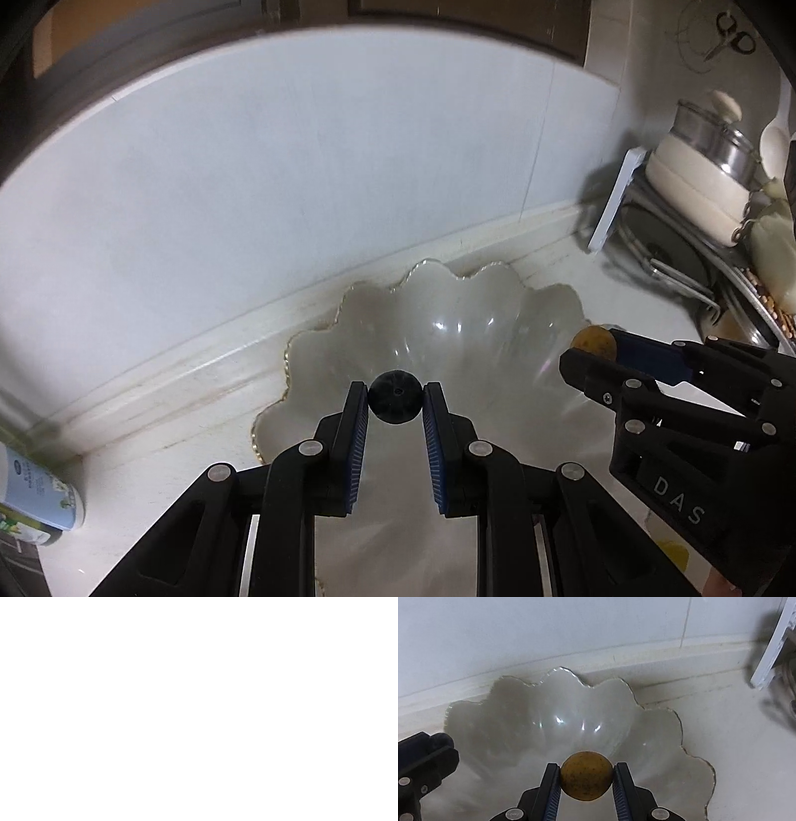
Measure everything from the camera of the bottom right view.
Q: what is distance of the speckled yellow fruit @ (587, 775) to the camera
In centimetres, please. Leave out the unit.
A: 10.9
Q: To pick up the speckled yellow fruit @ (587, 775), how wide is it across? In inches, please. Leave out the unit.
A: 1.0
